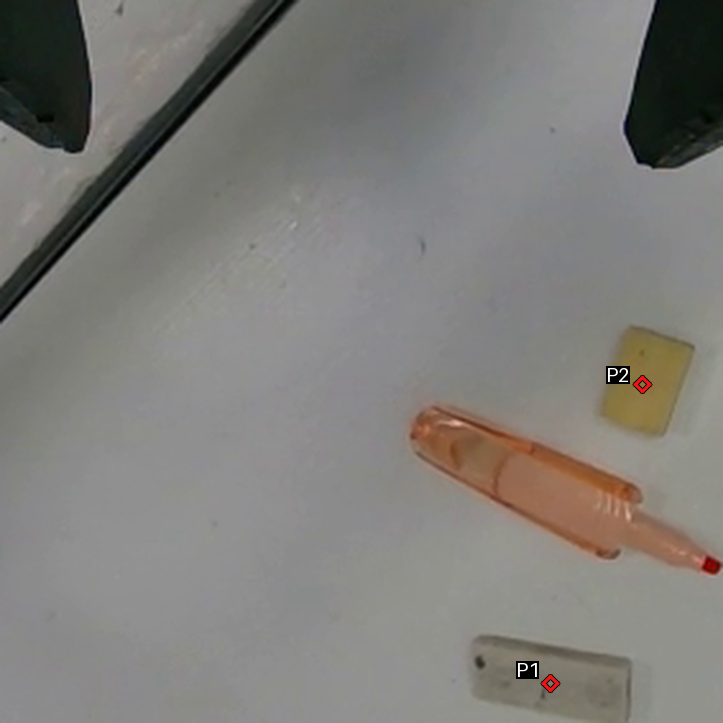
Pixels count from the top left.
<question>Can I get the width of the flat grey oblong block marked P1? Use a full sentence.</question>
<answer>Edge to edge, the flat grey oblong block marked P1 spans 2.4 cm.</answer>
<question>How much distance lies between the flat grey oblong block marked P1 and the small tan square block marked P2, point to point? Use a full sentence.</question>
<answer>Measured in 3D, the distance from the flat grey oblong block marked P1 to the small tan square block marked P2 is 11.0 cm.</answer>
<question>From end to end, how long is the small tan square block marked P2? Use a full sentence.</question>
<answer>The object referred to as the small tan square block marked P2 is roughly 3.4 cm long.</answer>
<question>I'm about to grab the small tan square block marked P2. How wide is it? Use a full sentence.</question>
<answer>From the image, the width of the small tan square block marked P2 is estimated at 2.3 cm.</answer>
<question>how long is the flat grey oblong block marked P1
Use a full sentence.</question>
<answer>The true length of the flat grey oblong block marked P1, not its pixel size, is 5.6 cm.</answer>
